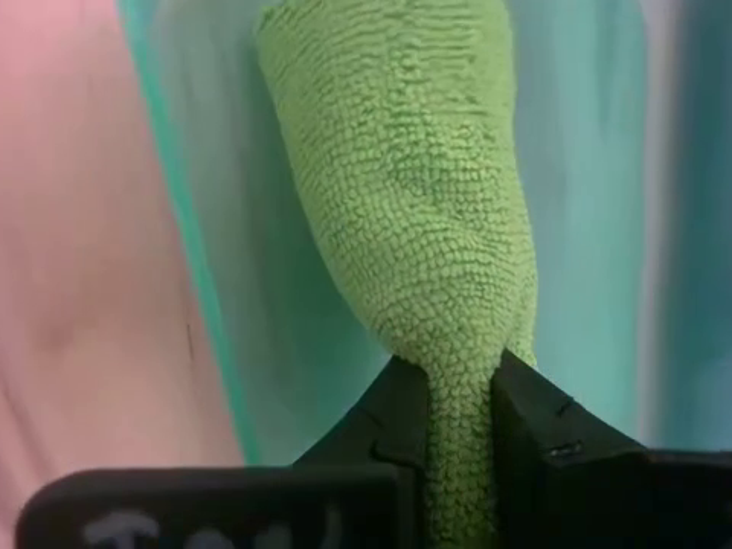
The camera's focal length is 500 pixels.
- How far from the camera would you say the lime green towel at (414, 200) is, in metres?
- Close to 0.094 m.
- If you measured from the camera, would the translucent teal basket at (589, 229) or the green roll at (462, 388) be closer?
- The green roll is the nearer one.
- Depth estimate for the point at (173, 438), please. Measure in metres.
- I'd say 0.130 m.
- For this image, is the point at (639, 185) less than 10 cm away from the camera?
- No.
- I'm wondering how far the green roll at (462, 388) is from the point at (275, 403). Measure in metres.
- That's roughly 0.073 m.
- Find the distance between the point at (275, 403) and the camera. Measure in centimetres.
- 14.2 cm, roughly.
